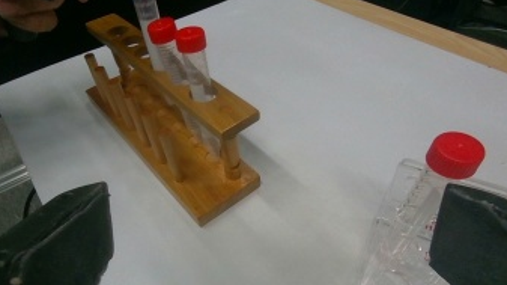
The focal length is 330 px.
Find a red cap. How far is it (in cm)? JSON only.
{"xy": [456, 156], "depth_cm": 14.1}
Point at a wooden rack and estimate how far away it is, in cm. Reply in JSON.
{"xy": [209, 180], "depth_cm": 28.7}
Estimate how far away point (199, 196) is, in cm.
27.6
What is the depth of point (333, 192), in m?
0.289
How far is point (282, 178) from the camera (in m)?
0.303
